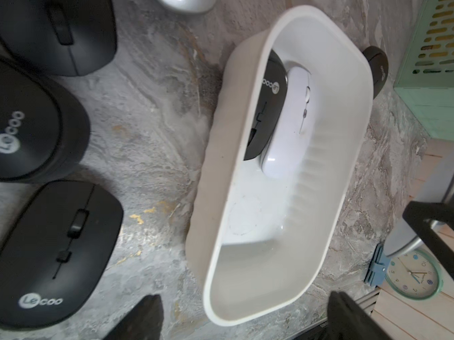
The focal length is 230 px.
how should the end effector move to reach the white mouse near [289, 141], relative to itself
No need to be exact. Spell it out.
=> five centimetres to the right / one centimetre up / sixteen centimetres forward
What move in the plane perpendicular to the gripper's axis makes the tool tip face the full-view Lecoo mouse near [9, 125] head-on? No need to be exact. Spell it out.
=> eleven centimetres to the left / six centimetres up
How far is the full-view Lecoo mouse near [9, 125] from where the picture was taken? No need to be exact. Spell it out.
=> eleven centimetres
